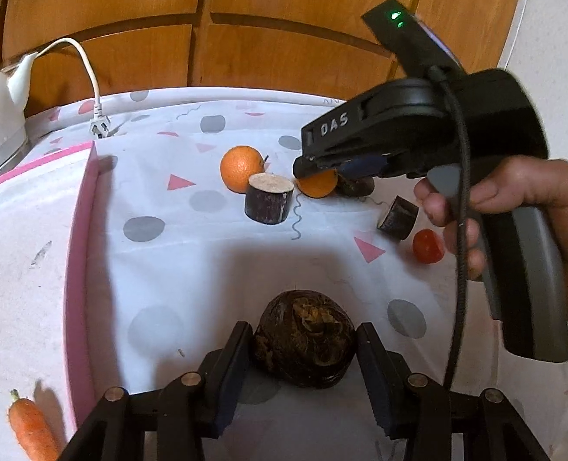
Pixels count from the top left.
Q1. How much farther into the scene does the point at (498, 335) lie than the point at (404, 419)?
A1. Approximately 8.9cm.

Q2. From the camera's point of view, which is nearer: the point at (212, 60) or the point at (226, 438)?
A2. That would be the point at (226, 438).

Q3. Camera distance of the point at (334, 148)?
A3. It's 14.0cm away.

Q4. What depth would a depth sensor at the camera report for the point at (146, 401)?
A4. About 6.6cm.

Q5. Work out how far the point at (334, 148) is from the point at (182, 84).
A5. My estimate is 37.1cm.

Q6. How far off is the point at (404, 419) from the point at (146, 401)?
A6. roughly 8.1cm

